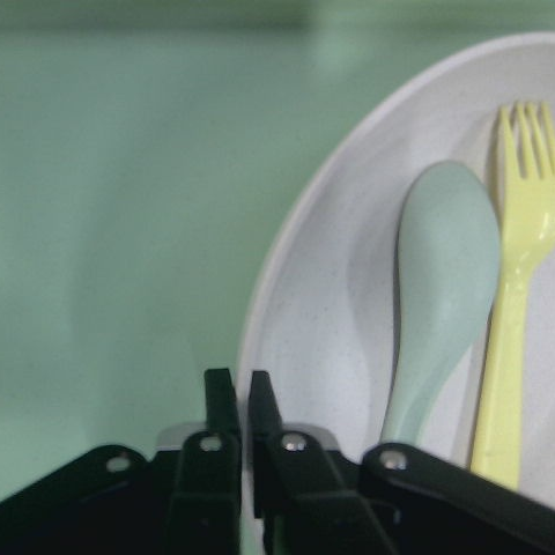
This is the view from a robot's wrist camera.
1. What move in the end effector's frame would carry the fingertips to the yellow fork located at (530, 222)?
9.2 cm to the right; 5.2 cm up; 2.3 cm forward
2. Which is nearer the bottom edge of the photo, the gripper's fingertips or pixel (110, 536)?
pixel (110, 536)
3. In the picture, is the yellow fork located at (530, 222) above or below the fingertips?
above
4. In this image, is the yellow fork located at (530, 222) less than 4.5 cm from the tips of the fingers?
no
